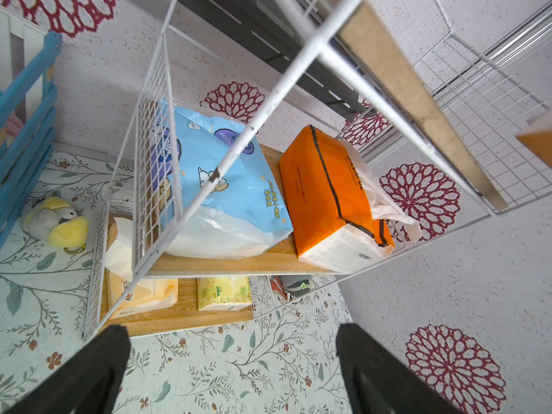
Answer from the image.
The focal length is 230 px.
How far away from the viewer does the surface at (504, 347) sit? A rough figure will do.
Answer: 58 cm.
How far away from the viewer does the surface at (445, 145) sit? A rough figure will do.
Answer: 13 cm.
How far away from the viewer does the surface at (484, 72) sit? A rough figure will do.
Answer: 63 cm.
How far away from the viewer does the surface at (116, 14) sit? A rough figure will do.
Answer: 30 cm.
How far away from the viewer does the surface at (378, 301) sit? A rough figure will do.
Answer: 75 cm.
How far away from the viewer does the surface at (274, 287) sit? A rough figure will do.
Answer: 58 cm.
